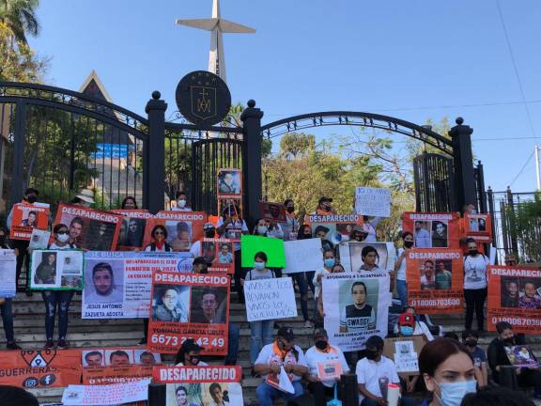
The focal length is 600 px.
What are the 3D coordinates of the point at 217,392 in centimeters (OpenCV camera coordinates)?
(-60, 215, 681)

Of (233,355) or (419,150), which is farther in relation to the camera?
(419,150)

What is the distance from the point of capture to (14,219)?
9.95 metres

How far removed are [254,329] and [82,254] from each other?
9.11ft

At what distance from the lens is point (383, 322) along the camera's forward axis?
30.3ft

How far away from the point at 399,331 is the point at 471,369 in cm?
626

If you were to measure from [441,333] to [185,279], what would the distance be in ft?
14.1

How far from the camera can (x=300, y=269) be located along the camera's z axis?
1037 cm

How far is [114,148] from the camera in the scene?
12.9 m

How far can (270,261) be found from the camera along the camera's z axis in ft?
33.7

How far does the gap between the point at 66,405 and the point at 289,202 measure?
6.44 meters

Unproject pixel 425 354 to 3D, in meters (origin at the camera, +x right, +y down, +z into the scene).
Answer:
(0.75, 0.74, 2.96)

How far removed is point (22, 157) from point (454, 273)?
8.07 m

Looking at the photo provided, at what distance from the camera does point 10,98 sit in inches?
431

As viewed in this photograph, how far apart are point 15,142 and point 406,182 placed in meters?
25.8

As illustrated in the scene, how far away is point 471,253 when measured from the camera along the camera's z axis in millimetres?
10752

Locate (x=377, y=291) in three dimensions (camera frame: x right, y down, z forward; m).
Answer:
(1.62, 1.35, 9.25)

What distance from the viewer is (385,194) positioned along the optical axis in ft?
42.5

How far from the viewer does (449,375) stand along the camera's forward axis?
2.87 m

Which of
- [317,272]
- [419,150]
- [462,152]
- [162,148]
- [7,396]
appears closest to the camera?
[7,396]

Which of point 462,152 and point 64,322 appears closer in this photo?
point 64,322

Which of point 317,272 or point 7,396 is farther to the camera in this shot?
point 317,272

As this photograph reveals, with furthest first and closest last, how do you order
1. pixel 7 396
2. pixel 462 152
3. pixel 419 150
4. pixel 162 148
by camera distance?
pixel 419 150 > pixel 462 152 > pixel 162 148 > pixel 7 396
